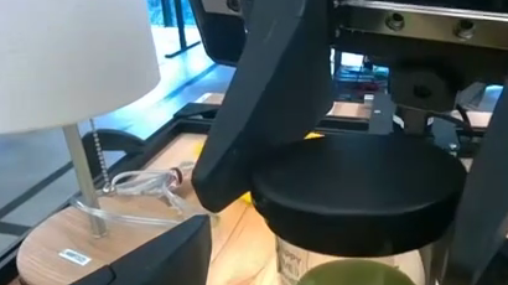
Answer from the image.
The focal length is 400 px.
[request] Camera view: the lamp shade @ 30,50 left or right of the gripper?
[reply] Left
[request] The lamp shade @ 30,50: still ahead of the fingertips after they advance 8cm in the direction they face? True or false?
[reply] True
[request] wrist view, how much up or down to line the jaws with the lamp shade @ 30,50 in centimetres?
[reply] 3.5cm up
